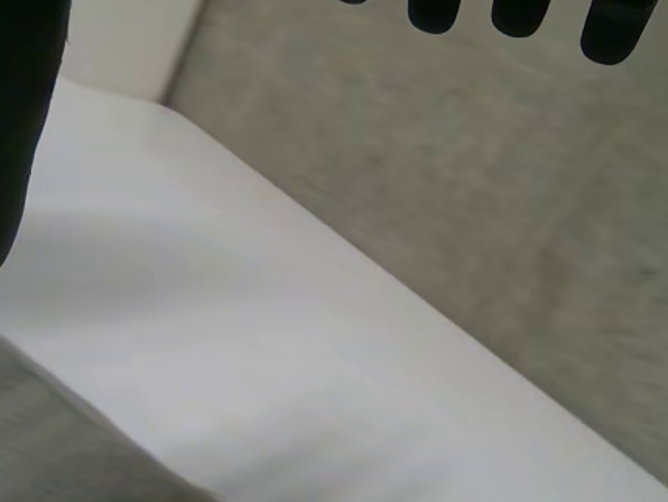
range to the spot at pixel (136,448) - 28cm
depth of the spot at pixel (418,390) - 48cm
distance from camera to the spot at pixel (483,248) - 65cm
